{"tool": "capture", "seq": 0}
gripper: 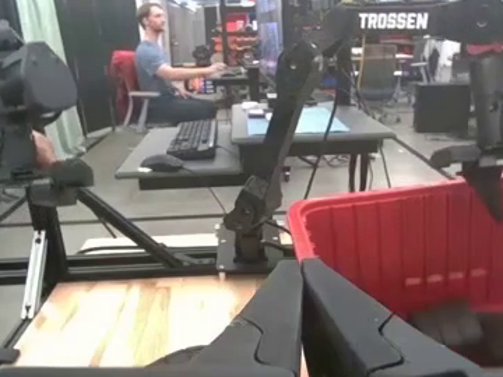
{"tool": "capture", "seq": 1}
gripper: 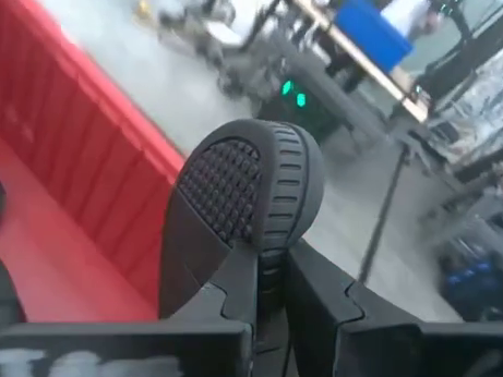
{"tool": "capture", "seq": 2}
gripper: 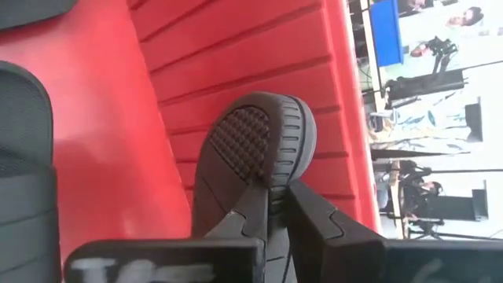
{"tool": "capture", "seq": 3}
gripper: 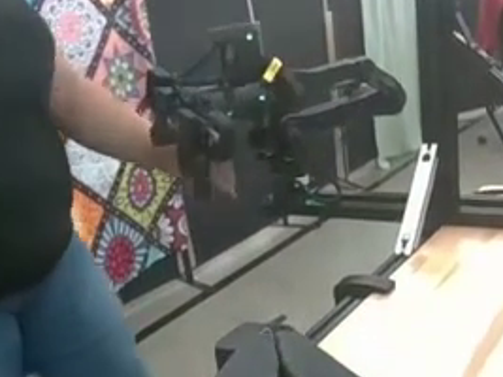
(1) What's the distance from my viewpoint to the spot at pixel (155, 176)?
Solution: 2.689 metres
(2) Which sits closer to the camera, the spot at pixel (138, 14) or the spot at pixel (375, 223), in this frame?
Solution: the spot at pixel (375, 223)
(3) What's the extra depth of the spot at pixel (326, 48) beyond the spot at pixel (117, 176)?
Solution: 1.609 metres
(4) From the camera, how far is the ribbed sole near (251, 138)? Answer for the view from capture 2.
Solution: 0.114 metres
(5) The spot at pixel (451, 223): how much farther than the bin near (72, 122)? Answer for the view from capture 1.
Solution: 2.620 metres
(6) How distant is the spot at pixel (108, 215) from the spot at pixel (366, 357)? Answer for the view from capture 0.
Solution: 0.784 metres
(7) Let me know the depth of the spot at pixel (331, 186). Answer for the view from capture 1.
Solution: 2.831 metres
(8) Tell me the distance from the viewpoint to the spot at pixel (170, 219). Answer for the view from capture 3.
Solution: 2.766 metres
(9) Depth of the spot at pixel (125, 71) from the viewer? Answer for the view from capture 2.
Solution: 0.247 metres
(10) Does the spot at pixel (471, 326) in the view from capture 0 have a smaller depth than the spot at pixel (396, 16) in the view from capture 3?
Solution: yes
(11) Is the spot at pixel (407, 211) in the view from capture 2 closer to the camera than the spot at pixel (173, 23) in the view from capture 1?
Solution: no
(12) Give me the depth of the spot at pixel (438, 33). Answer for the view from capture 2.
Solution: 2.513 metres
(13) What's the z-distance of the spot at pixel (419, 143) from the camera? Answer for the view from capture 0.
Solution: 4.447 metres
